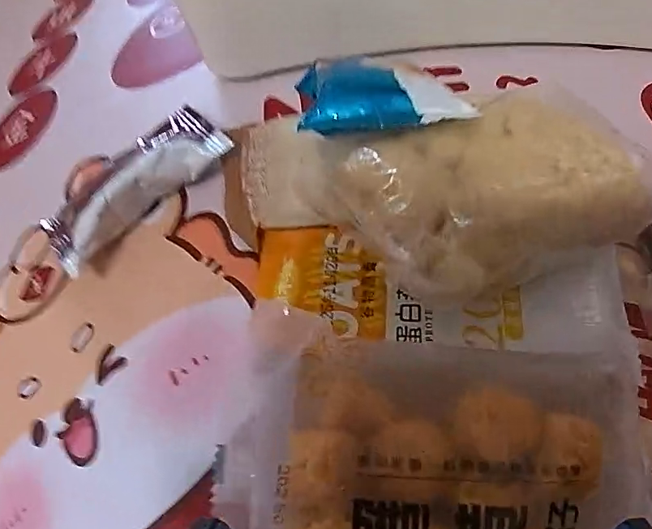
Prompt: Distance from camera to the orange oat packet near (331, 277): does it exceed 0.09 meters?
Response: yep

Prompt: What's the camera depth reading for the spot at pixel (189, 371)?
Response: roughly 0.161 meters

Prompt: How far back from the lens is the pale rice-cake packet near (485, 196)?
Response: roughly 0.122 meters

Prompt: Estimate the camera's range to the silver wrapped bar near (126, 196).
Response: roughly 0.178 meters

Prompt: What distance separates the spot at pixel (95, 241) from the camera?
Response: roughly 0.174 meters

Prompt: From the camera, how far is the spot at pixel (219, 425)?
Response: roughly 0.150 meters

